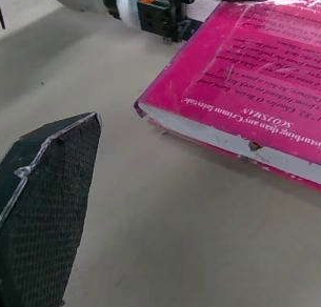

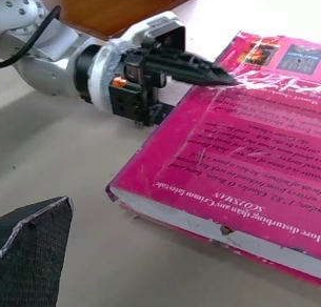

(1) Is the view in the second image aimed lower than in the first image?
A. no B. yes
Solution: A.
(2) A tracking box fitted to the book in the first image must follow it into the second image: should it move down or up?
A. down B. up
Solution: A.
